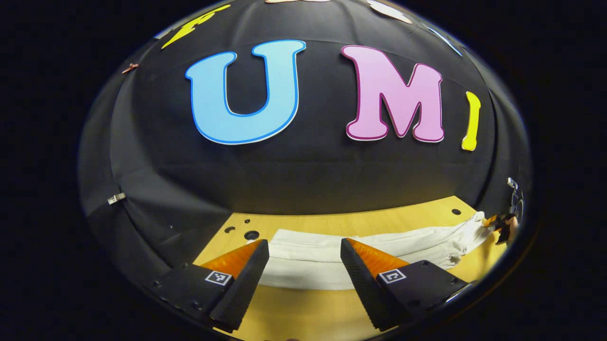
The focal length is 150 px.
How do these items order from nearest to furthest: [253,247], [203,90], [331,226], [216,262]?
[216,262]
[253,247]
[203,90]
[331,226]

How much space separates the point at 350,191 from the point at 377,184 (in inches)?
3.62

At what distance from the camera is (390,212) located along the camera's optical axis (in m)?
0.517

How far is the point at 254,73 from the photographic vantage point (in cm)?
26.9

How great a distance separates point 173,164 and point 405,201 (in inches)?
35.65

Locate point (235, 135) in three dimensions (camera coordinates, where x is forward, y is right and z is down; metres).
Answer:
(0.348, -0.172, -0.111)

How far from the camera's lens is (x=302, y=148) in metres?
0.380

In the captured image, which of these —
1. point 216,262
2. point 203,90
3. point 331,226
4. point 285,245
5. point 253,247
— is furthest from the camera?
point 331,226

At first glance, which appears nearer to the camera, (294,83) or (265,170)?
(294,83)

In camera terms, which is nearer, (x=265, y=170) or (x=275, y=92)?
(x=275, y=92)

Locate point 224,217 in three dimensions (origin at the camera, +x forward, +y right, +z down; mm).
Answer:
(581, -352, 220)

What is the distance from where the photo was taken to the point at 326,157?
396 millimetres

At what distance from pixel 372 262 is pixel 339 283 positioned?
0.274m

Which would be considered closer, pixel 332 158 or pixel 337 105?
pixel 337 105

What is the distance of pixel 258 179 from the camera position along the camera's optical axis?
0.446 metres

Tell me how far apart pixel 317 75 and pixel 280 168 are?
296 mm

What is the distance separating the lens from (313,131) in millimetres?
355

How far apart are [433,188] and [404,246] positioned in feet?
1.065

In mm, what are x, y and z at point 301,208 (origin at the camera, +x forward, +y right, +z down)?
(531, -8, 143)

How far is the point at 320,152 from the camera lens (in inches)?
15.22

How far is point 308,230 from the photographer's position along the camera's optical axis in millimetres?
487

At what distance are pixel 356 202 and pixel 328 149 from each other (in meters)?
0.256

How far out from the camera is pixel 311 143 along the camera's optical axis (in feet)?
1.223
